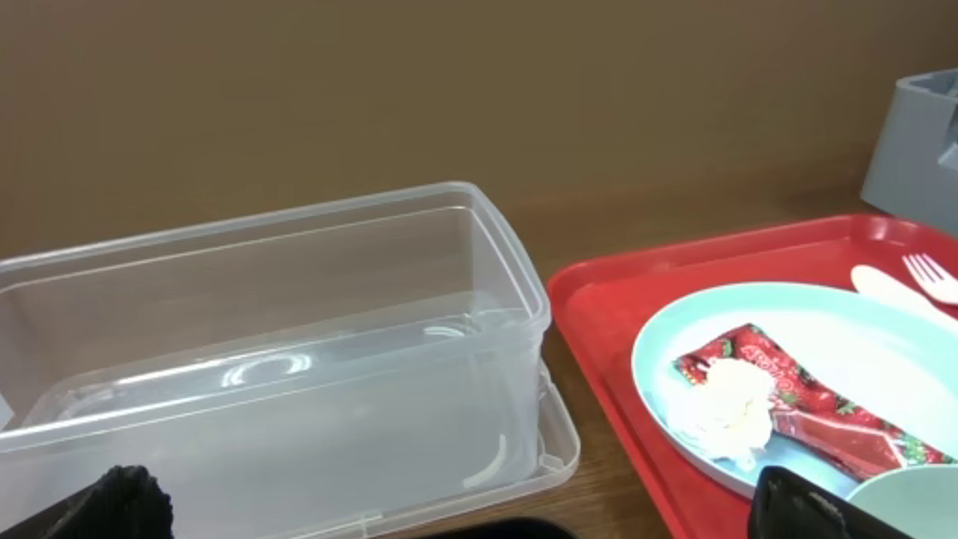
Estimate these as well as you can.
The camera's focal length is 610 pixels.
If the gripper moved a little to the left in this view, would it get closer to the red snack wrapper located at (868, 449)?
no
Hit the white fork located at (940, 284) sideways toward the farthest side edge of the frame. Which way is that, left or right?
left
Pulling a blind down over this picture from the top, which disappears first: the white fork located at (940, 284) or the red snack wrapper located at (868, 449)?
the white fork
